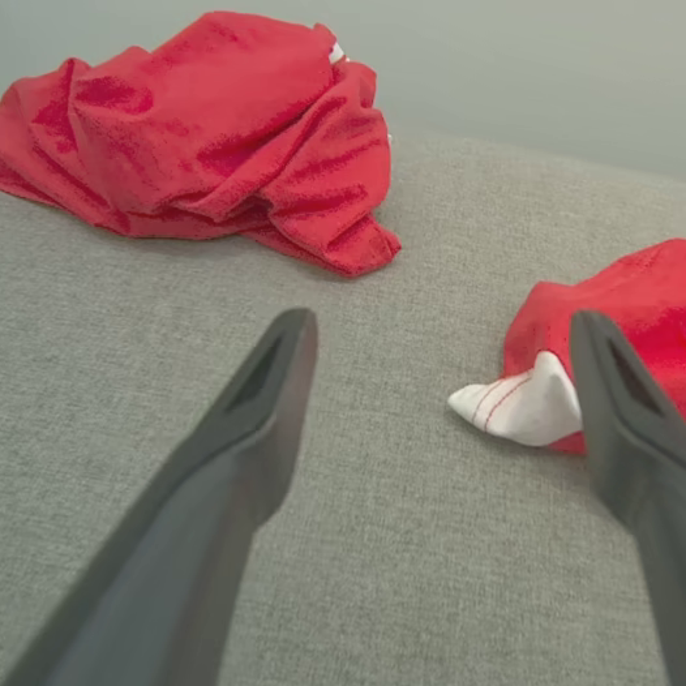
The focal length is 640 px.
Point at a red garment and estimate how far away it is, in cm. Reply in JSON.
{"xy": [198, 141], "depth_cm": 26.0}
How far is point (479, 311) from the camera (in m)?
0.278
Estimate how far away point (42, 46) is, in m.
0.742
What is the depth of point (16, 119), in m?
0.311
